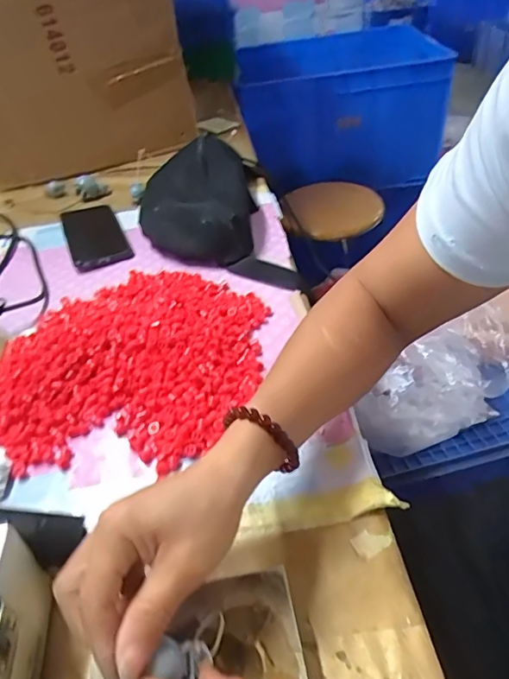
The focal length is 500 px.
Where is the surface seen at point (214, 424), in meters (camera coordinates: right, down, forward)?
(-0.033, 0.070, 0.418)

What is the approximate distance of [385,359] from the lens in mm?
378

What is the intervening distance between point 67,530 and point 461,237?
31.6 cm

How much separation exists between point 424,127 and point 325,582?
1.671m

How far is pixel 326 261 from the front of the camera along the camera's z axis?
3.914ft

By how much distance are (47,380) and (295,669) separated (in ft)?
1.065

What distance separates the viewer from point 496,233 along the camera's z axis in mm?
284

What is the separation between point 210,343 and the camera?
1.562 feet

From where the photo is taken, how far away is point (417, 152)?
1.683 metres

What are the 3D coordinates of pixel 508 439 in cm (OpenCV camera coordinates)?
(42.6, 16.7, 84.6)

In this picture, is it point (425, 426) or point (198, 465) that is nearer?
point (198, 465)

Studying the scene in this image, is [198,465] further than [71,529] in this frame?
No

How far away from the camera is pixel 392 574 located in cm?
31.9

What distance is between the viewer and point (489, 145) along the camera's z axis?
0.844 feet

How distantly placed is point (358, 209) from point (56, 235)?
3.432ft

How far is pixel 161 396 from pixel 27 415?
0.125m

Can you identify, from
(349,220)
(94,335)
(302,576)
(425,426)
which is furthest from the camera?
(349,220)

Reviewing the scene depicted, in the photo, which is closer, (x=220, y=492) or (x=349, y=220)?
(x=220, y=492)

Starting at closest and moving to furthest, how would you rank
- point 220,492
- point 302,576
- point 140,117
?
point 220,492 < point 302,576 < point 140,117

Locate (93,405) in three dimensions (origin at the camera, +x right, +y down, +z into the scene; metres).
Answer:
(-0.146, 0.060, 0.457)

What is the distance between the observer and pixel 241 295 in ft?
1.834

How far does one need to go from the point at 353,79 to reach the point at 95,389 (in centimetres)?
139.1

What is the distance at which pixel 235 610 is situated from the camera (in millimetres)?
291
